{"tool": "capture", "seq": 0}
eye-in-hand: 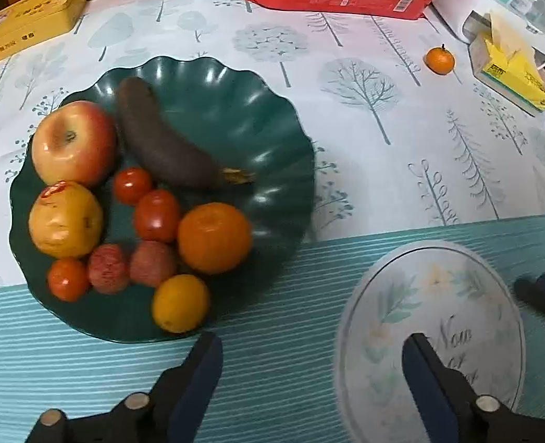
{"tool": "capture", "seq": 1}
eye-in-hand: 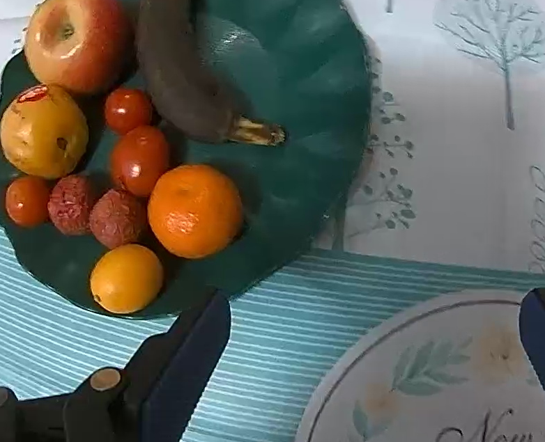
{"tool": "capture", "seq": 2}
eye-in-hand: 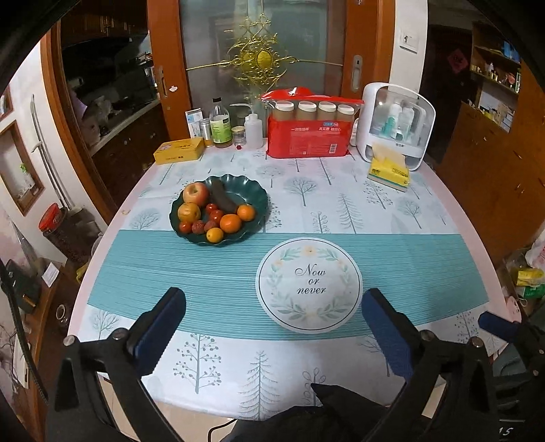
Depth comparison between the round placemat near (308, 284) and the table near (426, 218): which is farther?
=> The table
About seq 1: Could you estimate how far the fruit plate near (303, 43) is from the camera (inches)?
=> 9.3 inches
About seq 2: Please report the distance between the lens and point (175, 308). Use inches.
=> 3.7 inches
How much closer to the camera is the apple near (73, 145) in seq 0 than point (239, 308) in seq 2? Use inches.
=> 6.3 inches
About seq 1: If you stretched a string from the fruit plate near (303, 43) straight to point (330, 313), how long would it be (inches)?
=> 6.1 inches
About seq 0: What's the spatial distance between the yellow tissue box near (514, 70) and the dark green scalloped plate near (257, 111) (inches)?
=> 15.6 inches
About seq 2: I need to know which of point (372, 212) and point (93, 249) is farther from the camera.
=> Point (93, 249)
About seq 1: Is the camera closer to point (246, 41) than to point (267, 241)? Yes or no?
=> No
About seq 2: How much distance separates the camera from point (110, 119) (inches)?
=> 42.6 inches
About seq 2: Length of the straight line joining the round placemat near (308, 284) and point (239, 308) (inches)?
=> 5.3 inches
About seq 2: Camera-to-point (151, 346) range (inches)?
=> 2.7 inches
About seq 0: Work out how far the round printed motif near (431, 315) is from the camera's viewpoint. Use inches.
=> 8.9 inches
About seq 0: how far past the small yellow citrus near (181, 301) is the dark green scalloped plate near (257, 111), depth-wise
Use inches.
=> 3.7 inches
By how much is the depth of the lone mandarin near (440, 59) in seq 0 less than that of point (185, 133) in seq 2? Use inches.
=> 17.6 inches
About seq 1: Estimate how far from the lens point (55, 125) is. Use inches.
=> 8.2 inches
